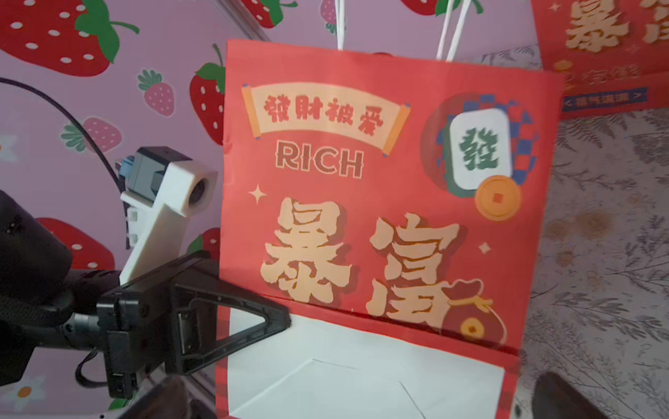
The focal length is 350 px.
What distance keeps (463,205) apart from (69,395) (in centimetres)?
86.2

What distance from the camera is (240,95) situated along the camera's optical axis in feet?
0.756

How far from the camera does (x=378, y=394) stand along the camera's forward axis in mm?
251

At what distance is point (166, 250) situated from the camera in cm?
25.7

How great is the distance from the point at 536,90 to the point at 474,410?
0.192 m

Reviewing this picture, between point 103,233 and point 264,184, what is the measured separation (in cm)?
65.6

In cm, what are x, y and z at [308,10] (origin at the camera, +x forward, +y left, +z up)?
(80.0, 5.8, 42.9)

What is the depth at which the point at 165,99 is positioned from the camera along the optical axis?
2.629ft

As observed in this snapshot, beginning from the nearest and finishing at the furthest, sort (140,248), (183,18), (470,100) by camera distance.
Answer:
(470,100) < (140,248) < (183,18)

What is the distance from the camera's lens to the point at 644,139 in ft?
1.418

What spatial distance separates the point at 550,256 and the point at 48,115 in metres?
0.852

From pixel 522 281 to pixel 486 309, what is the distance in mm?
28

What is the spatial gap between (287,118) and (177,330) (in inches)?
5.90

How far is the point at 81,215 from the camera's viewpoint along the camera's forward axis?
28.11 inches

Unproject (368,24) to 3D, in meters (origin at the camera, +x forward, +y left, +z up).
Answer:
(0.757, -0.077, 0.381)

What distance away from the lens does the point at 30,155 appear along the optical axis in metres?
0.654

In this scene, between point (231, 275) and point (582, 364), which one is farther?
point (582, 364)

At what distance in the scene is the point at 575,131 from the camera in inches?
19.39

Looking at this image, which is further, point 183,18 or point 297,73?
point 183,18

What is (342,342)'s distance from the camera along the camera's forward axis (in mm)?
249

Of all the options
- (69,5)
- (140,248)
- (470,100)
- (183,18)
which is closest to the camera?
(470,100)

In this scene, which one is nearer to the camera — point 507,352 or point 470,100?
point 470,100

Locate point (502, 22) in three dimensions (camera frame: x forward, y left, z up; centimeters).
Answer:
(61.3, -31.1, 32.0)
